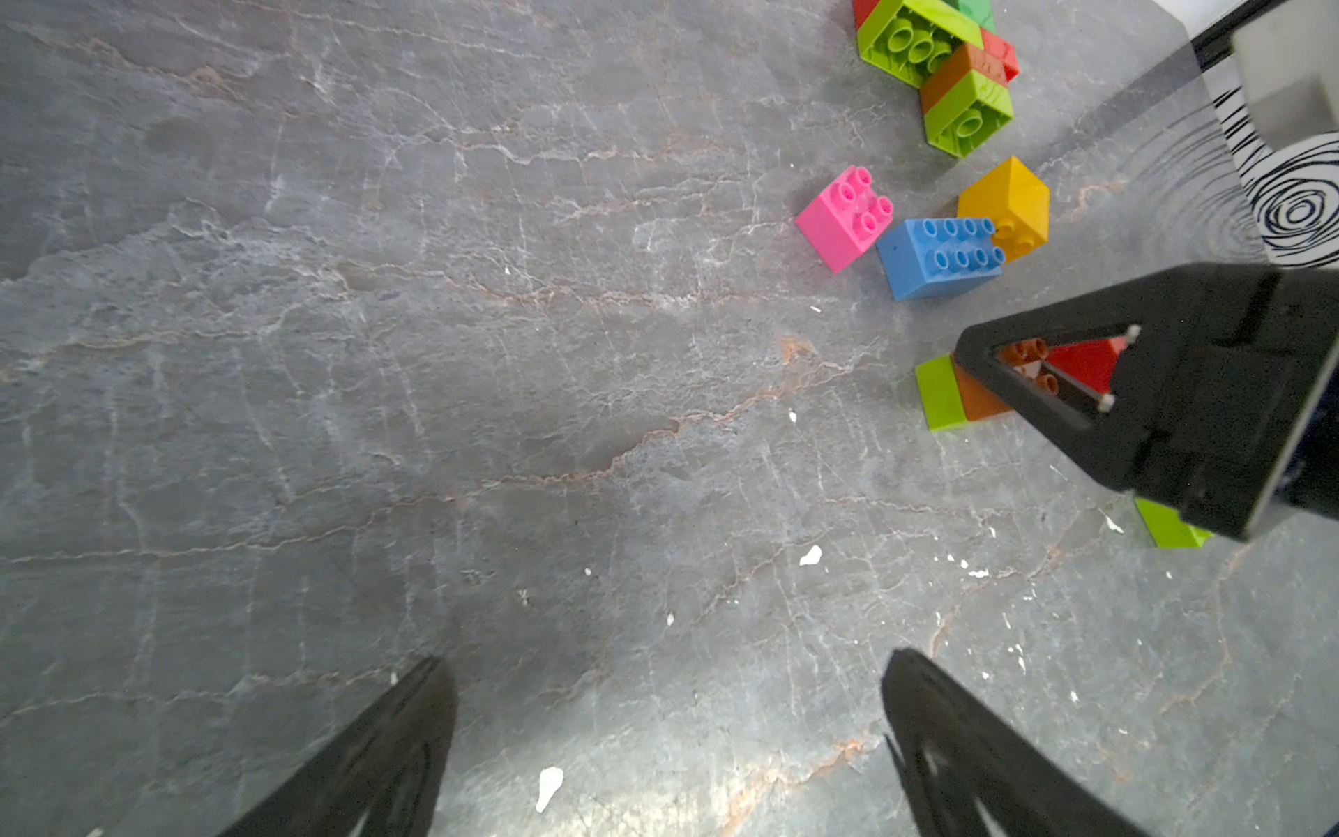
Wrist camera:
[request] To push the yellow brick at (1011, 199) off the nearer of the photo's left and right edges, which side of it do I poke, left or right?
[reply] left
[request] Which way, right or left, is the correct direction to pan the camera to centre the yellow brick at (1011, 199)?
[reply] right
[request] Taking x to grow rightward, would the offset dx = x_centre - x_object for the blue brick at (941, 257) be negative or positive?
[reply] negative
